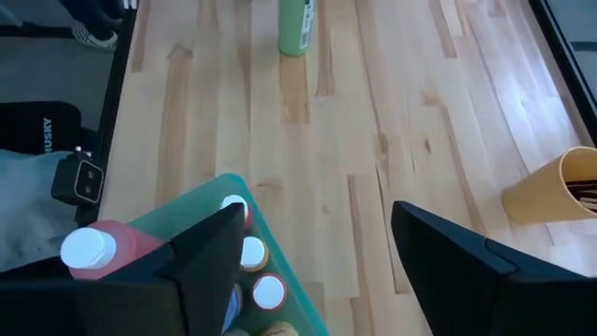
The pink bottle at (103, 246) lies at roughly 20.9 cm from the camera.
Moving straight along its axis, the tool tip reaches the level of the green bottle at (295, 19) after 37.9 cm.
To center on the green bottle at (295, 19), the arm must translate left.
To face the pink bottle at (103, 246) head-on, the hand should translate 14.6 cm to the left and 7.1 cm down.
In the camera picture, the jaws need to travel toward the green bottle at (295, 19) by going up.
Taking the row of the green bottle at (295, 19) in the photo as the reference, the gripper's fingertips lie below it.
